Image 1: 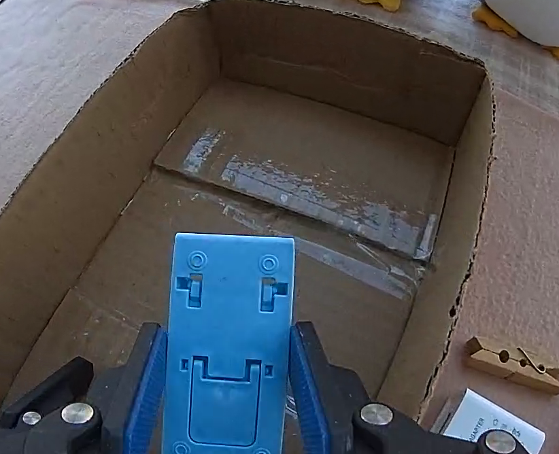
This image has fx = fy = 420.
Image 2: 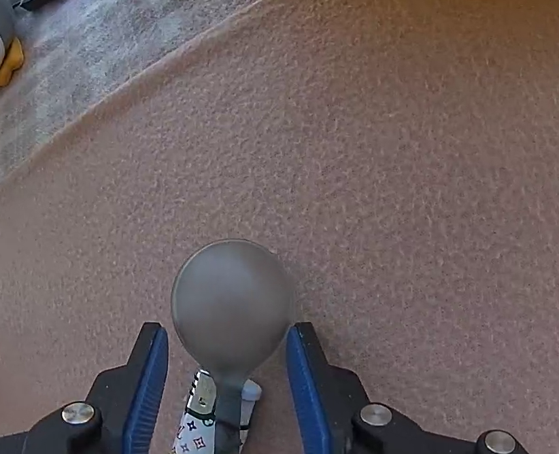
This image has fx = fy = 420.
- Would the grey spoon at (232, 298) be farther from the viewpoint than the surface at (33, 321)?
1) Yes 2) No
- 2
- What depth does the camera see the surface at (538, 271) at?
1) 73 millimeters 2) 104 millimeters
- 2
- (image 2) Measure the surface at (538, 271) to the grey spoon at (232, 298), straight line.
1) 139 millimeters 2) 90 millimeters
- 2
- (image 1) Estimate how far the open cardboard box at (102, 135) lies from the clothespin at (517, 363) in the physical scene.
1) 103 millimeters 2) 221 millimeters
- 2
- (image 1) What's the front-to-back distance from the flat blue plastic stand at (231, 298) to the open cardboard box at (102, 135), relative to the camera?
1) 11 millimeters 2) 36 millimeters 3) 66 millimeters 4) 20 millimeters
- 3
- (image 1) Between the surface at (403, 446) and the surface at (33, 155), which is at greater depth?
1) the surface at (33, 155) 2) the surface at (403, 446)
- 1
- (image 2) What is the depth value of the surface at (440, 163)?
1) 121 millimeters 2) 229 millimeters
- 1
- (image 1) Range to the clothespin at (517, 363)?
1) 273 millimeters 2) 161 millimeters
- 2
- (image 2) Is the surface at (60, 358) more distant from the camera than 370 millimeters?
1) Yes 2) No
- 2
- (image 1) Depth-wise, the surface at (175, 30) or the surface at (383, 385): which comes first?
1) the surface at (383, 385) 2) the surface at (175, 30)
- 1
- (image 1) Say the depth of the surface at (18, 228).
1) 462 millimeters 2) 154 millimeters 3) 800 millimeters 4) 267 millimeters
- 2
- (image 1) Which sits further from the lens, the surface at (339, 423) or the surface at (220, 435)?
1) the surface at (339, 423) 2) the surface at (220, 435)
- 2
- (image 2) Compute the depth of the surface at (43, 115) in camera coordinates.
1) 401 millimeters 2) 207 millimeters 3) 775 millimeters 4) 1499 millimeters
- 2
